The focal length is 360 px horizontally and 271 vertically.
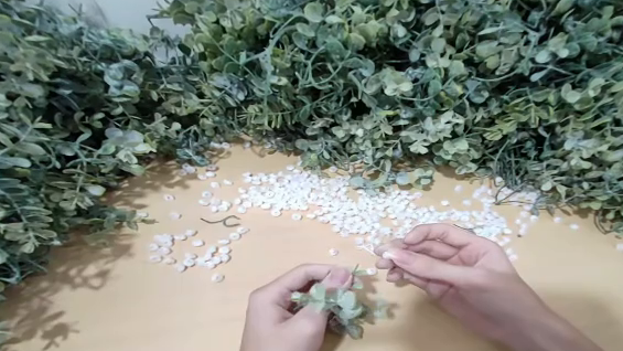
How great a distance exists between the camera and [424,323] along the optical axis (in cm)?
26.1

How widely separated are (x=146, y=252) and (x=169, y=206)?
0.07 m

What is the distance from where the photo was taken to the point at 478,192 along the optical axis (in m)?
0.39

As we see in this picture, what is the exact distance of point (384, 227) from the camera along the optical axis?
1.136 ft

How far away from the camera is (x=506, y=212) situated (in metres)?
0.37

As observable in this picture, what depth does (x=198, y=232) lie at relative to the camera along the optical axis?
349mm

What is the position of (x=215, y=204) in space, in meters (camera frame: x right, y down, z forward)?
(-0.098, 0.041, 0.379)

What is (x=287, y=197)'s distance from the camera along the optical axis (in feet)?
1.26

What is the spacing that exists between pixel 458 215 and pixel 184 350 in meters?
0.30

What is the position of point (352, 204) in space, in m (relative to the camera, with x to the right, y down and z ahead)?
(0.043, 0.041, 0.373)

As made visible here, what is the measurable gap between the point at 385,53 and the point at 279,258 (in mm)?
279

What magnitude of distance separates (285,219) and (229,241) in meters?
0.06

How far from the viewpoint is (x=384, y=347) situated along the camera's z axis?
244 mm

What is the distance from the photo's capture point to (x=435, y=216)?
35.9 centimetres

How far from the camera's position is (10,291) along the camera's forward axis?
31.0cm

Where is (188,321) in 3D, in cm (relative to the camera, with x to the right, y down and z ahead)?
(-10.1, 15.5, 27.1)
